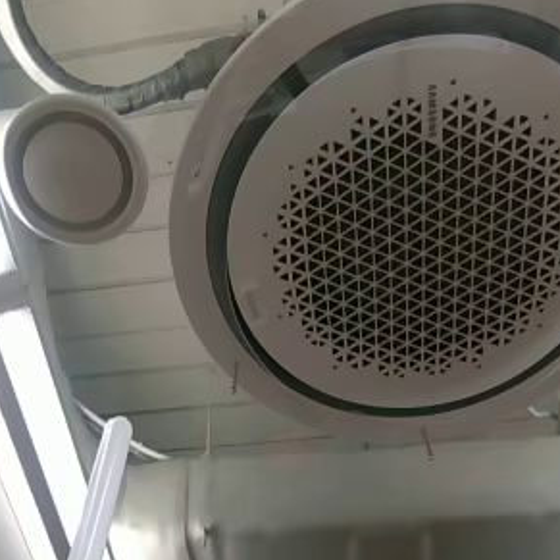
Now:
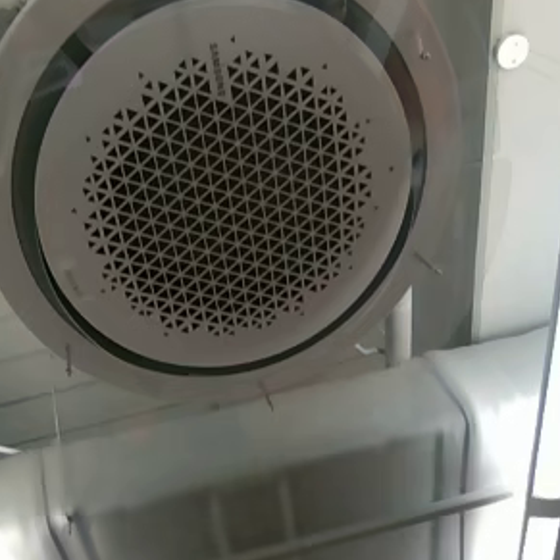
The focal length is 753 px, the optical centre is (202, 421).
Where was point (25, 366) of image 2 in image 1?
[188, 377]
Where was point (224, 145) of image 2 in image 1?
[426, 186]
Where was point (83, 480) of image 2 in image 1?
[225, 497]
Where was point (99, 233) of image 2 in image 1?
[285, 259]
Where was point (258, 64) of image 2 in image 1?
[476, 108]
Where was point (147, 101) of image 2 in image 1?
[355, 135]
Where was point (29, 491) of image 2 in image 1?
[172, 499]
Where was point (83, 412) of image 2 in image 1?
[235, 431]
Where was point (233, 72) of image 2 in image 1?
[448, 114]
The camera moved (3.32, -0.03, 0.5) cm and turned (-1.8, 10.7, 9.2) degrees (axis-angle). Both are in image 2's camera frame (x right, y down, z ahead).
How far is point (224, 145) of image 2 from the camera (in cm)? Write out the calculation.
In image 1: (426, 186)
Lens distortion: small
With the camera's turn undone = (426, 186) rotated by (1.8, -10.7, -9.2) degrees = (241, 147)
Shift in x = 241 - 224 = 17 px
Pixels from centre = 241 - 202 = 39 px
Depth = (focal length * move right - pixels from centre * move ahead) / shift = (753 * 3.32 - 39 * 0.5) / 17 = (2499.96 - 19.5) / 17 = 2480.46 / 17 = 145.9 cm
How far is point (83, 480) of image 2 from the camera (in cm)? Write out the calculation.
In image 1: (225, 497)
Lens distortion: small
With the camera's turn undone = (225, 497) rotated by (1.8, -10.7, -9.2) degrees = (94, 481)
Shift in x = 94 - 83 = 11 px
Pixels from centre = 94 - 202 = -108 px
Depth = (focal length * move right - pixels from centre * move ahead) / shift = (753 * 3.32 - (-108) * 0.5) / 11 = (2499.96 - (-54)) / 11 = 2553.96 / 11 = 232.2 cm
